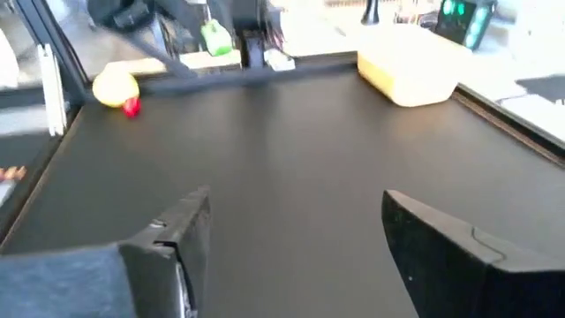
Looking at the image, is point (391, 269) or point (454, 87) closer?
point (391, 269)

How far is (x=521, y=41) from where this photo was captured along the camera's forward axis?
9.788ft

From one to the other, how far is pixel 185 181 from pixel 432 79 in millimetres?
439

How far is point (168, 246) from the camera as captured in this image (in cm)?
6.4

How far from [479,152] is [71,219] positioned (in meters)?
0.565

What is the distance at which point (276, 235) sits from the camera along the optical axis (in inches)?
12.69

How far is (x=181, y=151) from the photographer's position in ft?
1.443

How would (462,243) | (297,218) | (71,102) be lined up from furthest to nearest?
1. (71,102)
2. (297,218)
3. (462,243)

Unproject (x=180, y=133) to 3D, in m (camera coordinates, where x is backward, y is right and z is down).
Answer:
(-0.475, -0.169, -0.040)

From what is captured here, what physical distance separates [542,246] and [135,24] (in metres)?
0.488

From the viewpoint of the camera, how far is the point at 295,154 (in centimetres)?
43.1

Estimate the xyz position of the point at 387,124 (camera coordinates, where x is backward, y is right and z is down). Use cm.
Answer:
(-48.9, 18.0, -5.7)

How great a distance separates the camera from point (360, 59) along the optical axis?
1.978 ft

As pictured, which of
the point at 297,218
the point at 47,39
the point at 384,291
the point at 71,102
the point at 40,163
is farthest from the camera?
the point at 71,102

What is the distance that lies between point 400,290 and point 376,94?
1.286 feet

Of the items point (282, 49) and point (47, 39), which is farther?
point (282, 49)

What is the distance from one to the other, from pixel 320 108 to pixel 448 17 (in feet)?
11.288

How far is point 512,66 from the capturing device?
267.1 cm

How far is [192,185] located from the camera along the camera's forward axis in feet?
1.257

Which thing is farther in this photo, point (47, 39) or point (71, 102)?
point (71, 102)

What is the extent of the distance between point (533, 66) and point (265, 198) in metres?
3.426

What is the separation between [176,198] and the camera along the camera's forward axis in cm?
36.7

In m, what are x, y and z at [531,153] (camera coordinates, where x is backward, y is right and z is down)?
(-0.424, 0.374, -0.007)
